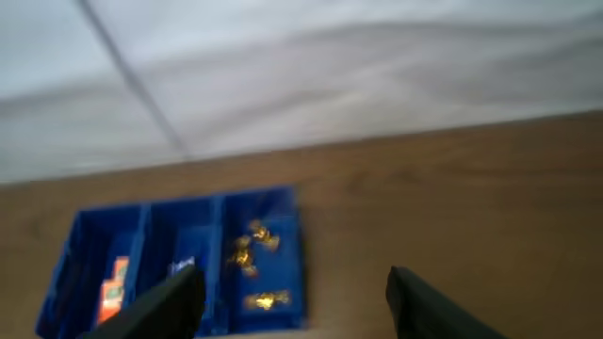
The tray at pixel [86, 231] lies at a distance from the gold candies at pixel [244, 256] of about 21 cm.
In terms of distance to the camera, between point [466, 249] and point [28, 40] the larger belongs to point [466, 249].
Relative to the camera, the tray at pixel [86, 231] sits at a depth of 40 cm.
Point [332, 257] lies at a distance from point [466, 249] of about 18 cm.
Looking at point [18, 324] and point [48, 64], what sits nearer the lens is point [48, 64].
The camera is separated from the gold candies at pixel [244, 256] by 42 cm.
